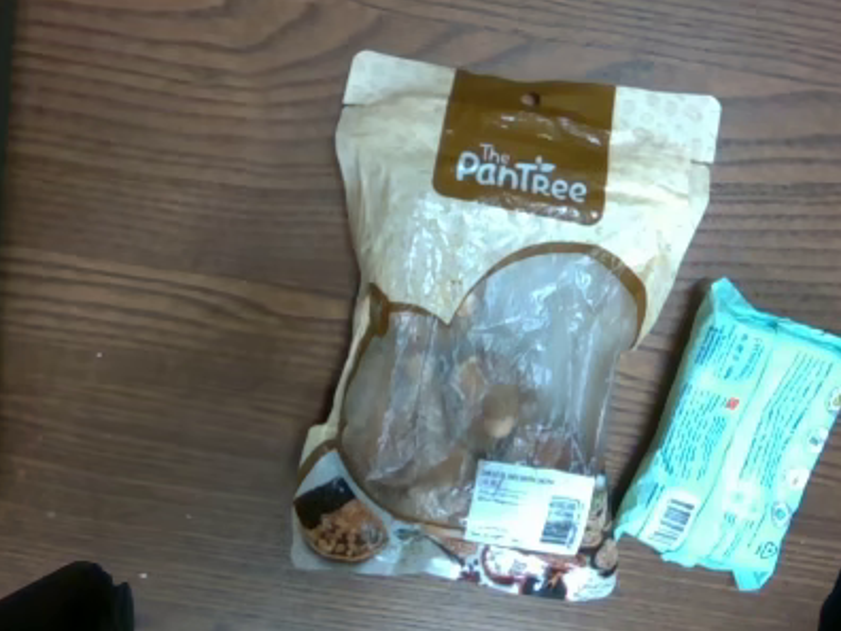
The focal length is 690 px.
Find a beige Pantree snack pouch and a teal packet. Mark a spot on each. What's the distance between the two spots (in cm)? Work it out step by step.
Beige Pantree snack pouch: at (527, 185), depth ≈ 28.0 cm
Teal packet: at (769, 370), depth ≈ 29.2 cm
Difference across the image ≈ 12.9 cm
Depth difference = 29.2 − 28.0 = 1.2 cm
Distance = √(difference across the image² + depth difference²) = √(12.9² + 1.2²) = 13.0 cm
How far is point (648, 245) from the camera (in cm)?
28.8
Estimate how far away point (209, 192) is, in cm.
30.5
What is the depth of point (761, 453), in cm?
30.1
